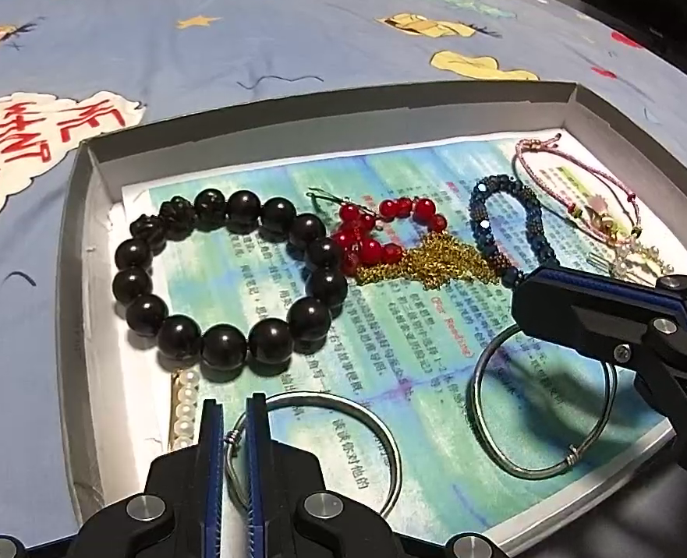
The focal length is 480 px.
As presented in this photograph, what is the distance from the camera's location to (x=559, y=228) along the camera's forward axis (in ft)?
0.720

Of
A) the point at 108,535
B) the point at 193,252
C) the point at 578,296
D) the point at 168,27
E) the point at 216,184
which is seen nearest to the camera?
the point at 108,535

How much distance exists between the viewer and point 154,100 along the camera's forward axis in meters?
0.266

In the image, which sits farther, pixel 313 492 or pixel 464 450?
pixel 464 450

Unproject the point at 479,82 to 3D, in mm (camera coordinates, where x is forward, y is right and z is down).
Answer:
(245, 80, -107)

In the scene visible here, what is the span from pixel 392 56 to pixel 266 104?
209 mm

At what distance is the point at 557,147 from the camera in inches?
10.81

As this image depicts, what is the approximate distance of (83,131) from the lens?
0.232m

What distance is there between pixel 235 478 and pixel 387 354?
0.066 meters

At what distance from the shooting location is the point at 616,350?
11.8 centimetres

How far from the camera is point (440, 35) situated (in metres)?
0.452

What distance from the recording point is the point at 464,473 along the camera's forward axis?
0.426ft

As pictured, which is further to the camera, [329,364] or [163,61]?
[163,61]

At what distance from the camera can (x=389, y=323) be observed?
16.7 cm

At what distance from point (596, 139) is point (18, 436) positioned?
33.4cm

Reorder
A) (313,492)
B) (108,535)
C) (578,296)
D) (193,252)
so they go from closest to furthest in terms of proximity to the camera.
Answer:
1. (108,535)
2. (313,492)
3. (578,296)
4. (193,252)

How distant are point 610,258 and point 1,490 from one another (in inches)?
10.21

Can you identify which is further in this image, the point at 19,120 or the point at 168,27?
the point at 168,27

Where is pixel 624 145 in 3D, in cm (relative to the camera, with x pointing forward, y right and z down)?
(25.4, 17.9, -8.1)

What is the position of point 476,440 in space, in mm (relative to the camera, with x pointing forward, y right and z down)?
(138, 42, 48)

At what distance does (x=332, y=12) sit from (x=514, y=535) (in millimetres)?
508

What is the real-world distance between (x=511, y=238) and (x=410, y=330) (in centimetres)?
7.7

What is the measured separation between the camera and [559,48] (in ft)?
1.692
